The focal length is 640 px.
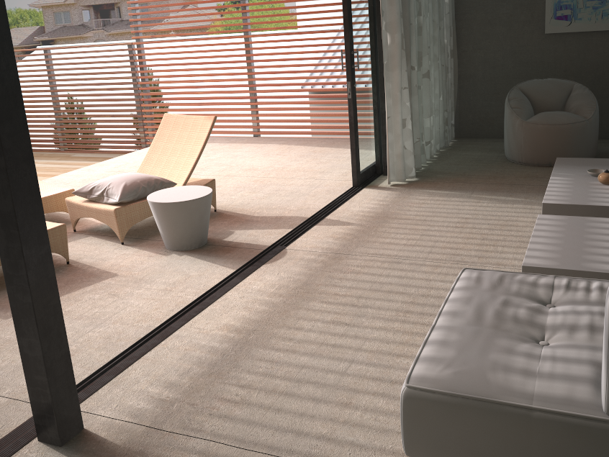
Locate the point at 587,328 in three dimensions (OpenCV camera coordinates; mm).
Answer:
(1007, 355, 2254)

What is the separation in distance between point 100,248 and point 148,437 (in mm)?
2587

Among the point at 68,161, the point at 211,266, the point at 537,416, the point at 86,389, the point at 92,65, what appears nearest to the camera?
the point at 537,416

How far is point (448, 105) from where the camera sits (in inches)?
290

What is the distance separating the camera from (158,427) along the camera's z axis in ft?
8.58

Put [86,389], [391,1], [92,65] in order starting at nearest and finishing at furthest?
[86,389], [391,1], [92,65]

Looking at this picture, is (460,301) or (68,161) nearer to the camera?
(460,301)

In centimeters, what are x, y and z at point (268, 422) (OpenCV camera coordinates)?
(-14, 77, 258)

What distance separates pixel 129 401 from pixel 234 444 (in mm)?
599

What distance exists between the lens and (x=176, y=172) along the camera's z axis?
5437mm

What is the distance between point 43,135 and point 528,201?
8.75 m

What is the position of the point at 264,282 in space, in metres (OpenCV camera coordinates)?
(-0.24, 0.33, 3.95)

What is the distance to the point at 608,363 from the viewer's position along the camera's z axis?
1764 mm

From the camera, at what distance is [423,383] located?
2.07 meters

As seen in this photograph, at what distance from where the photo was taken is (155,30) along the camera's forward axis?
369 inches

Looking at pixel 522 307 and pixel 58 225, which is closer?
pixel 522 307

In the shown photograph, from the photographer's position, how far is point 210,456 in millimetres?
2412

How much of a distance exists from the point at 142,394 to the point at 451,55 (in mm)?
5940

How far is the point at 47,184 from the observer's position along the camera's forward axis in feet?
19.2

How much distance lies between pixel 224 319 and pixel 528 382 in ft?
6.13

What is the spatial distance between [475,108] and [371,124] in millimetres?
2078

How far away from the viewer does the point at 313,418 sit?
2.58 meters

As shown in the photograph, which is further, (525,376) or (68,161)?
(68,161)
